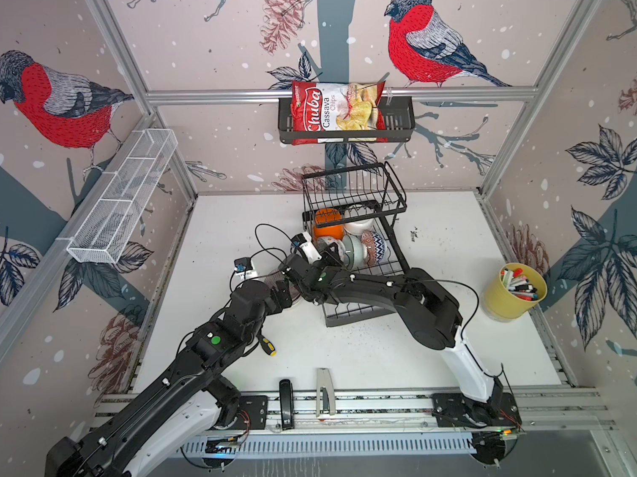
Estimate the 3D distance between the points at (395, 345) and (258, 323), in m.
0.427
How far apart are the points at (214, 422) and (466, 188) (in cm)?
117.8
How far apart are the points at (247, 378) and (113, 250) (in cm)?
45.7
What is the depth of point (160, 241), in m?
1.143
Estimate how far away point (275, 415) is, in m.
0.759
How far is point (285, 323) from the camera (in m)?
0.901
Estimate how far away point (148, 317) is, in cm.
96.2
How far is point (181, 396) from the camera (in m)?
0.485
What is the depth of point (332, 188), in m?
1.279
